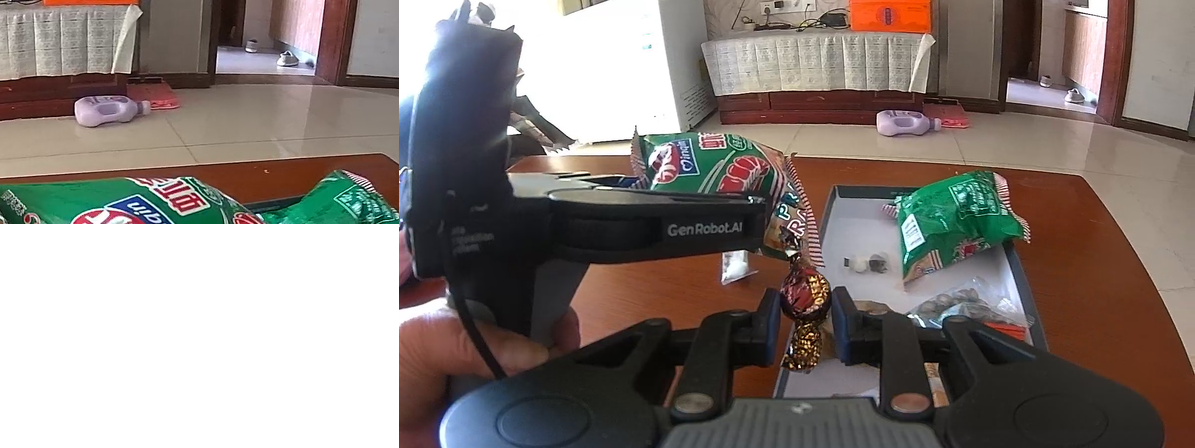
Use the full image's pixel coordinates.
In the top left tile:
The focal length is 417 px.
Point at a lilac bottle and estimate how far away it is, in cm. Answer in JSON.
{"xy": [110, 110], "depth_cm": 171.2}
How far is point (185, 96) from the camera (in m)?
2.142
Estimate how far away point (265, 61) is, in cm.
301.7
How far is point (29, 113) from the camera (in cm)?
179.2
